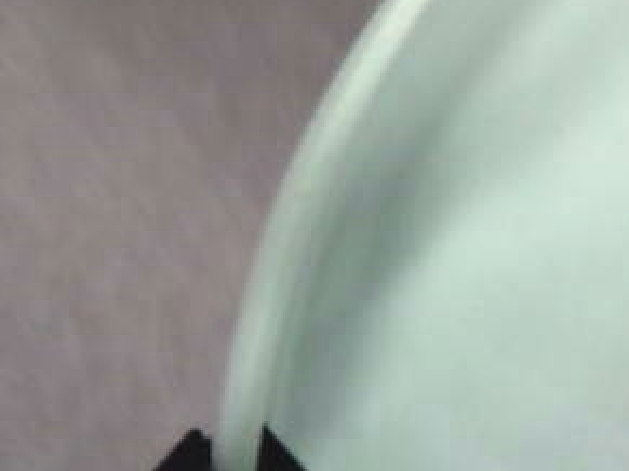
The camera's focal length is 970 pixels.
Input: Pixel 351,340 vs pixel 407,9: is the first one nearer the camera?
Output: no
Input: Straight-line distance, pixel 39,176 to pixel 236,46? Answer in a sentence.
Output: The distance is about 9.5 cm.
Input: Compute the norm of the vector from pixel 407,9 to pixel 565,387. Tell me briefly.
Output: roughly 8.1 cm
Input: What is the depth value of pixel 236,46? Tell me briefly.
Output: Around 39.4 cm.
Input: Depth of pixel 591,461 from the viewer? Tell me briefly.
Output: 17.2 cm, roughly.
